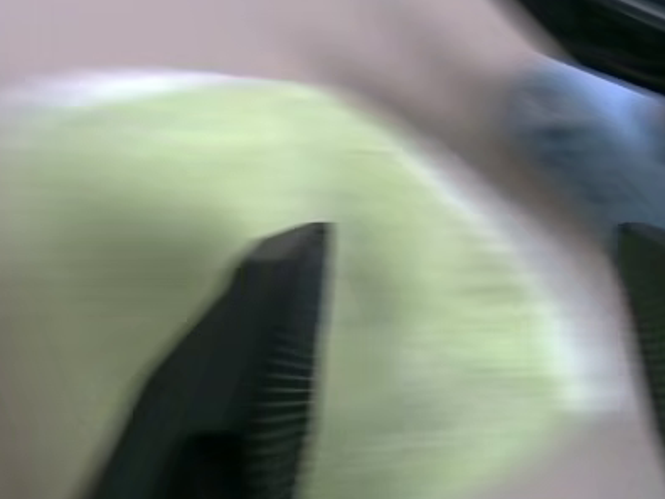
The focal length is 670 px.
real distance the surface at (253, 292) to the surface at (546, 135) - 0.283 metres
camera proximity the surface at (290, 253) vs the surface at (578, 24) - the surface at (290, 253)
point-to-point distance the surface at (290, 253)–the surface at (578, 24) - 0.140 metres
